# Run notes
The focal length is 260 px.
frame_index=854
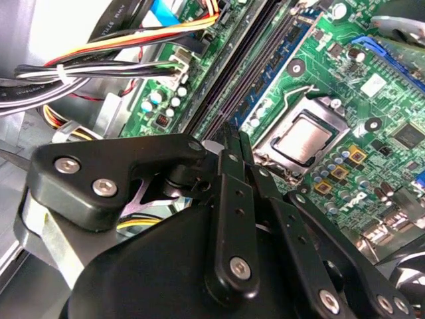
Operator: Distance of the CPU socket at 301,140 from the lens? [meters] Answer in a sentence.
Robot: I'd say 0.196 meters.
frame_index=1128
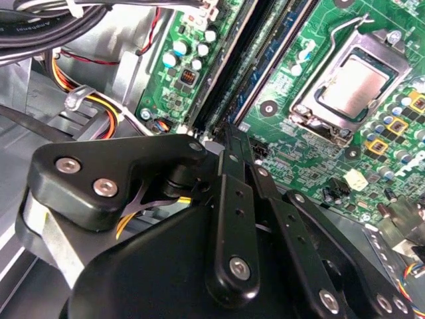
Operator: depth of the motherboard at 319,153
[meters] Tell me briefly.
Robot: Roughly 0.198 meters.
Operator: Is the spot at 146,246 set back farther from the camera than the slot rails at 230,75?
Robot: no
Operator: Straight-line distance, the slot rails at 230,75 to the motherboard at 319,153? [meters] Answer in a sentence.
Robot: It's about 0.090 meters.
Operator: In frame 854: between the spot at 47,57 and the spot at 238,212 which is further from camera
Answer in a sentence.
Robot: The more distant is the spot at 47,57.
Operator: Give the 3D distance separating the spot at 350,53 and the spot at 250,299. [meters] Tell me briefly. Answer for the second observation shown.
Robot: 0.152 meters or so.
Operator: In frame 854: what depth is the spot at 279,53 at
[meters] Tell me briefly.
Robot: Looks like 0.167 meters.
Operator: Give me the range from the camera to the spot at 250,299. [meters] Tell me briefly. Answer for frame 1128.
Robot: Around 0.062 meters.
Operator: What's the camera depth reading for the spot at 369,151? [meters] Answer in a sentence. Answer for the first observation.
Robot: It's roughly 0.205 meters from the lens.
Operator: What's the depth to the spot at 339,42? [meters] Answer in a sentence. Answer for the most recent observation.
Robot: That's 0.155 meters.
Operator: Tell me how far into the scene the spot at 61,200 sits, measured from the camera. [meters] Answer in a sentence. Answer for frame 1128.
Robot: The depth is 0.070 meters.
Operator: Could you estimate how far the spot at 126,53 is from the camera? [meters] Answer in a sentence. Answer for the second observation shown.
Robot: I'd estimate 0.168 meters.
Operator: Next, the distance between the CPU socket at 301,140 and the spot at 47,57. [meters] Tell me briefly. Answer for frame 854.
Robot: Estimated: 0.197 meters.
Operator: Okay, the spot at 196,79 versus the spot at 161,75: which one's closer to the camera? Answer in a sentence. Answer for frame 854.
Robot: The spot at 161,75 is the nearer one.
